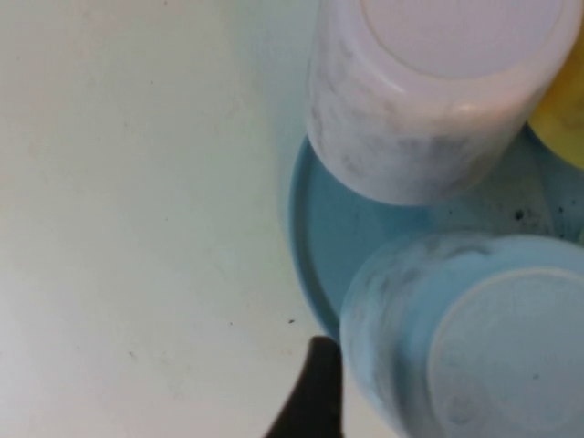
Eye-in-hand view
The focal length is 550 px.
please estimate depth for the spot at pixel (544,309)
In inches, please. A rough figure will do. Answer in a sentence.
The camera is separated from the spot at pixel (544,309) by 5in.
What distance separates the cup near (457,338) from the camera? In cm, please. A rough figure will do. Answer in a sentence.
From the lens, the cup near (457,338) is about 13cm away.
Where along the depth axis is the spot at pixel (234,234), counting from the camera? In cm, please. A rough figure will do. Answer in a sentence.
From the viewpoint of this photo, the spot at pixel (234,234) is 28cm away.
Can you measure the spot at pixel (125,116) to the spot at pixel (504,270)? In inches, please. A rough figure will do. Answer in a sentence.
A string stretched from the spot at pixel (125,116) to the spot at pixel (504,270) would measure 8in.
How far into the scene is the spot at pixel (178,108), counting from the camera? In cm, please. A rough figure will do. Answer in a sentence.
Relative to the camera, the spot at pixel (178,108) sits at a depth of 28cm.
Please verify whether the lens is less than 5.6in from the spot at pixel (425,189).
No
